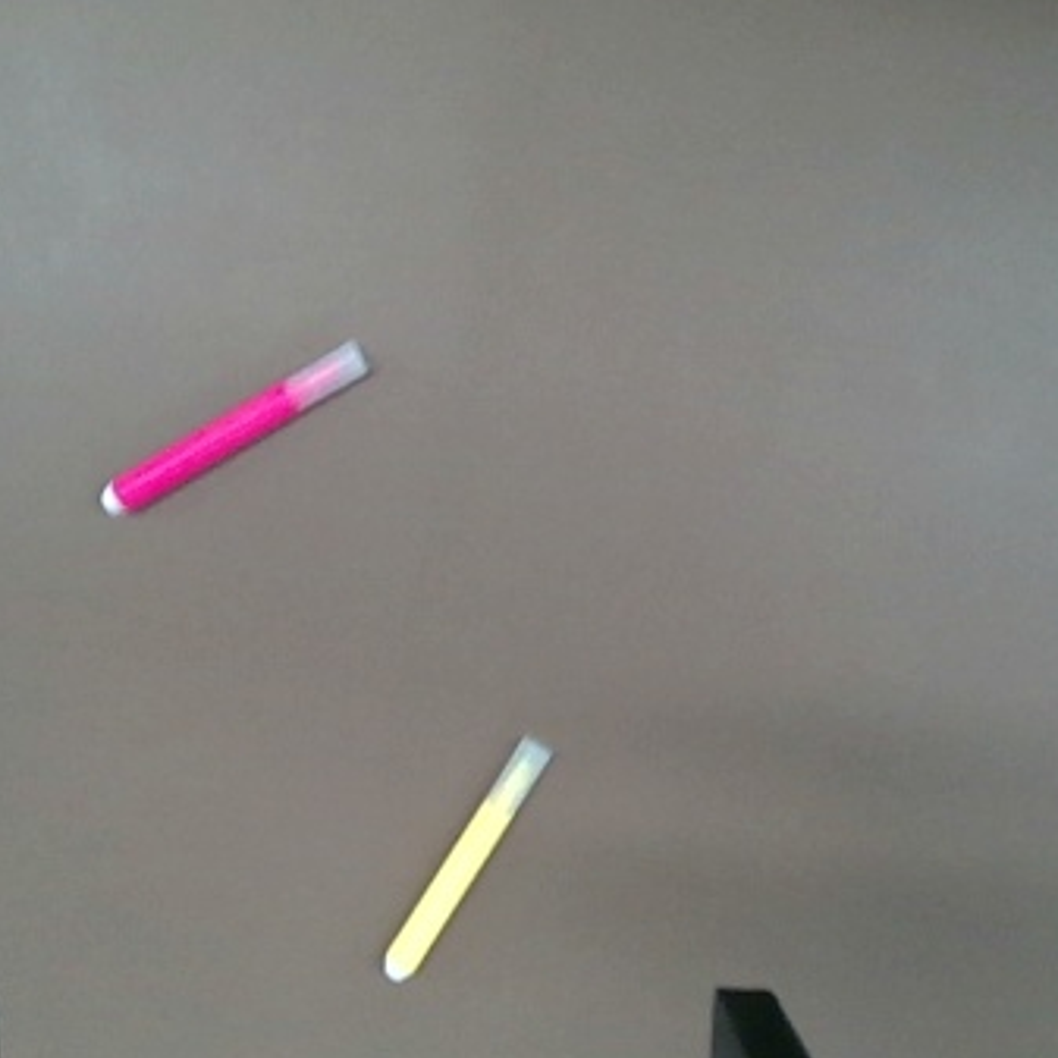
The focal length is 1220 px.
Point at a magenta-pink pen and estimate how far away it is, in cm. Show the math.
Location: (255, 419)
Endpoints: (104, 508), (363, 354)
Size in pixels = sqrt((363 - 104)**2 + (508 - 354)**2) = 301 px
Physical size ~ 13.7 cm
Depth = focal length * physical size / size in pixels = 1220 * 13.7 / 301 = 55.5 cm
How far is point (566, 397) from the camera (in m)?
0.550
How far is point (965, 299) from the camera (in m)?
0.544
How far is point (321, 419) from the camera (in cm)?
55.1
